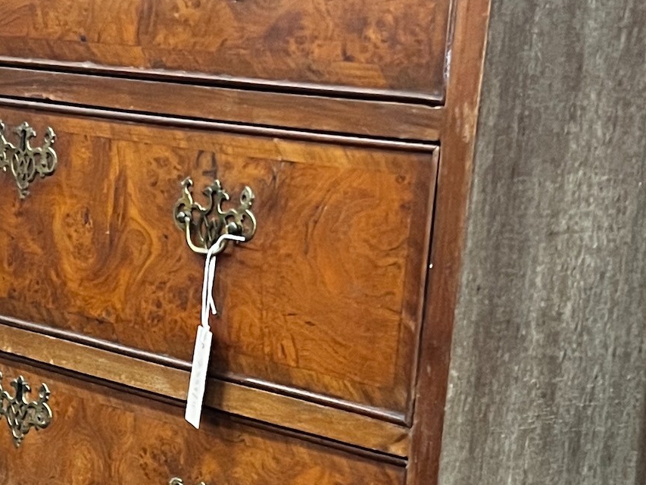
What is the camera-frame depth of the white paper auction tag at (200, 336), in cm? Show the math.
Opposite edges: (216, 242), (192, 427)
Actual size across the line of sight ≈ 15.1 cm
Apparent size = sqrt((216 - 192)^2 + (427 - 242)^2) = 187 px
Focal length ≈ 1790 px
Depth = focal length * actual size / apparent size = 1790 * 15.1 / 187 = 144.5 cm
